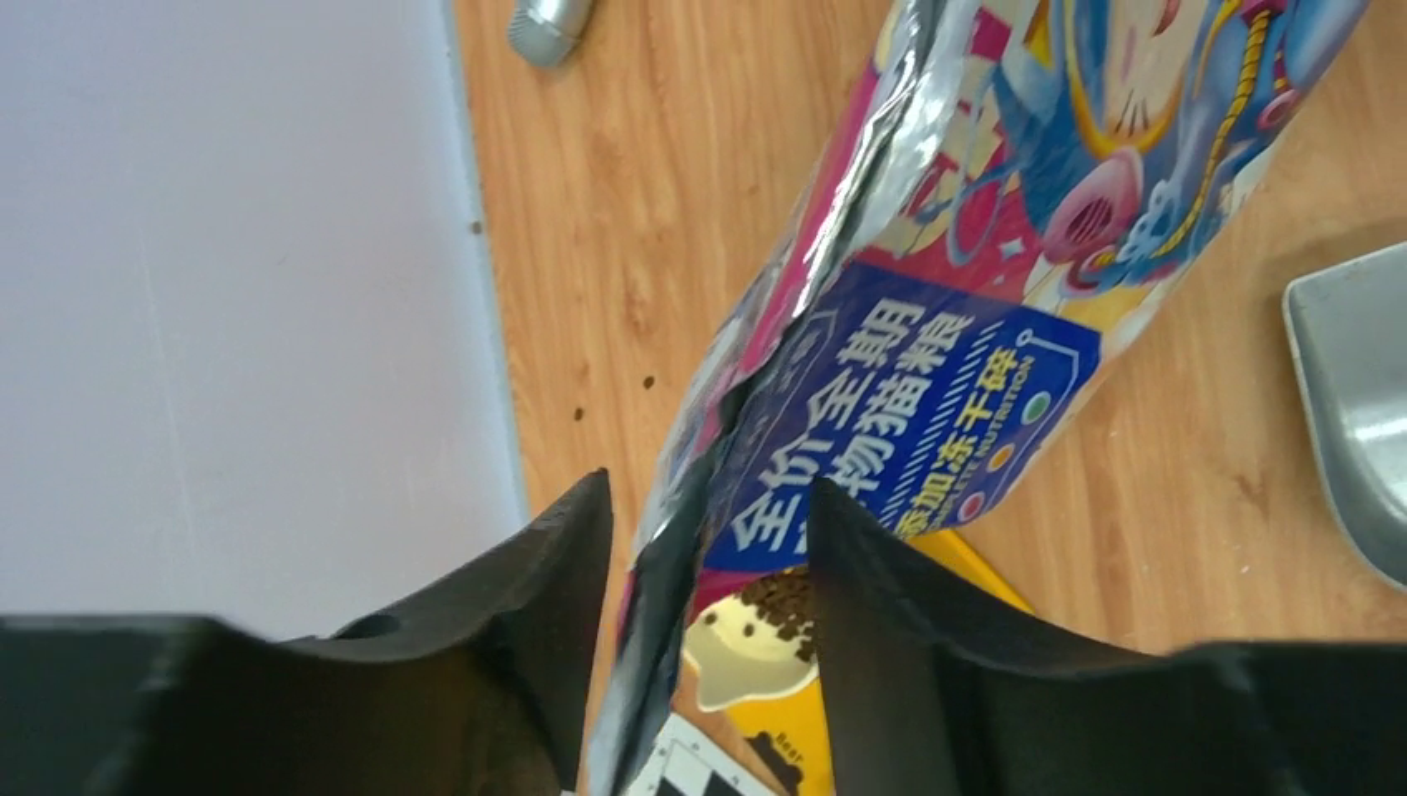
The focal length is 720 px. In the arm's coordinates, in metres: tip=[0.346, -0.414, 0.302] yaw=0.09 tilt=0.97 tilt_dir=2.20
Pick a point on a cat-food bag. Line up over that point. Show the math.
Cat-food bag: pixel (1042, 165)
Going straight down, the gripper lands at: (818, 459)
Gap right in the picture ≈ 0.049 m
Gap up in the picture ≈ 0.071 m
Picture right, in the arm's axes = (cos(yaw), sin(yaw)) = (cos(0.09), sin(0.09)) = (0.996, 0.090)
Picture up, in the arm's axes = (-sin(yaw), cos(yaw)) = (-0.090, 0.996)
Move = gap right × picture right + gap up × picture up = 0.049 × (0.996, 0.090) + 0.071 × (-0.090, 0.996) = (0.042, 0.075) m
Target = tip + move = (0.346, -0.414) + (0.042, 0.075) = (0.388, -0.339) m
Distance to move = √(0.042² + 0.075²) = 0.086 m
Already lined up (within 0.02 m)? 0.086 ≥ 0.02, so no
